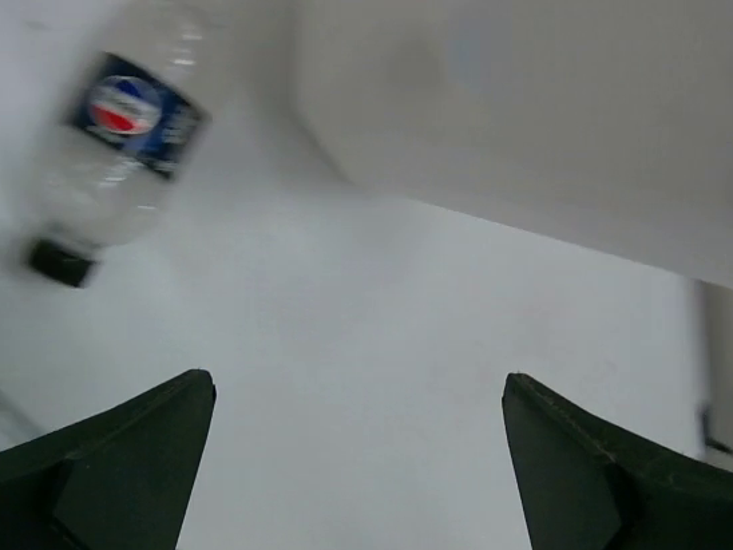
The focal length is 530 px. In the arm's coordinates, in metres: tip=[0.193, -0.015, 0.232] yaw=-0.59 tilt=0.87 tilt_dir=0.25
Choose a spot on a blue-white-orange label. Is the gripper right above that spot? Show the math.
Blue-white-orange label: at (135, 114)
Going straight down, the gripper lands at: (142, 271)
Gap right in the picture ≈ -0.009 m
Gap up in the picture ≈ 0.084 m
Picture right, in the arm's axes = (cos(yaw), sin(yaw)) = (cos(-0.59), sin(-0.59)) = (0.831, -0.556)
Picture up, in the arm's axes = (-sin(yaw), cos(yaw)) = (0.556, 0.831)
Move = gap right × picture right + gap up × picture up = -0.009 × (0.831, -0.556) + 0.084 × (0.556, 0.831) = (0.039, 0.075) m
Target = tip + move = (0.193, -0.015) + (0.039, 0.075) = (0.232, 0.060) m
Length of the move = √(0.039² + 0.075²) = 0.085 m
Lined up (within 0.02 m)? 0.085 ≥ 0.02, so no
